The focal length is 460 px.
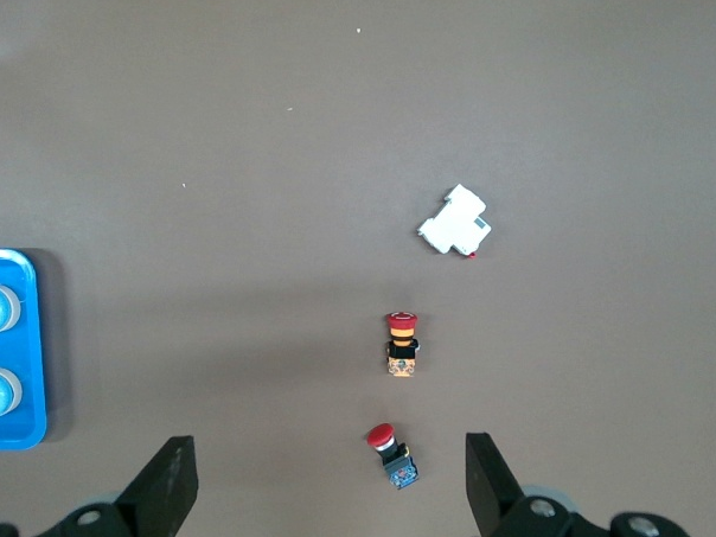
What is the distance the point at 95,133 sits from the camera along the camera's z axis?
58.8 centimetres

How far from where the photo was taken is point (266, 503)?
24.44 inches

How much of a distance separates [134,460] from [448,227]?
0.53m

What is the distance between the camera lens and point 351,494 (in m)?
0.62

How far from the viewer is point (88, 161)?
1.940 ft

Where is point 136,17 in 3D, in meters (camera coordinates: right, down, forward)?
(-0.277, -0.315, 0.576)

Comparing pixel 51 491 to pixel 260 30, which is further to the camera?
pixel 51 491

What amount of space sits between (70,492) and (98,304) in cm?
27.1

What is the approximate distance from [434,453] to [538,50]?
1.748 ft

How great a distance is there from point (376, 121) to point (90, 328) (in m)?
0.47

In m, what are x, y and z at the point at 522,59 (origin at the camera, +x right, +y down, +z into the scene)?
(0.203, -0.258, 0.565)

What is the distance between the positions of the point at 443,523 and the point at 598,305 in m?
0.36

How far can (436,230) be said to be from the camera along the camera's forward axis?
1.808 ft

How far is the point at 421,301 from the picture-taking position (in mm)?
593

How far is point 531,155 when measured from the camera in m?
0.57

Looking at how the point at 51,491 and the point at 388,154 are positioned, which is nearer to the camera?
the point at 388,154

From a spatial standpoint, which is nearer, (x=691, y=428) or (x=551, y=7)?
(x=551, y=7)

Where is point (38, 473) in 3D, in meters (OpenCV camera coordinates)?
(-0.443, 0.284, 0.628)

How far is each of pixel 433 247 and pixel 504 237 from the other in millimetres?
91

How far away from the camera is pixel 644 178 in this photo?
0.57m

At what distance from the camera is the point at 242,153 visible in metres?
0.59
